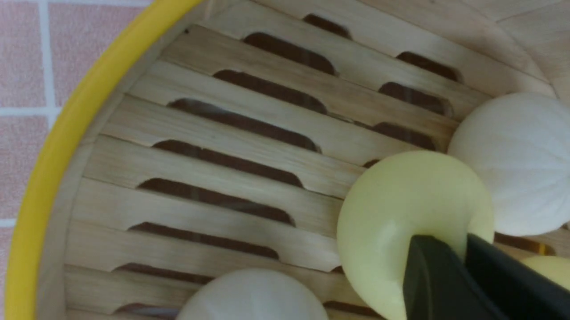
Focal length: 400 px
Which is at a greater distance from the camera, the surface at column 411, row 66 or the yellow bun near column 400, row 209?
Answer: surface at column 411, row 66
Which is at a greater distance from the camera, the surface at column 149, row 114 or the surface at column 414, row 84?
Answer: surface at column 414, row 84
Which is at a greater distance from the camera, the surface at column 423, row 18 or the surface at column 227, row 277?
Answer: surface at column 423, row 18
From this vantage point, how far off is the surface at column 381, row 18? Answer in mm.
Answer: 149
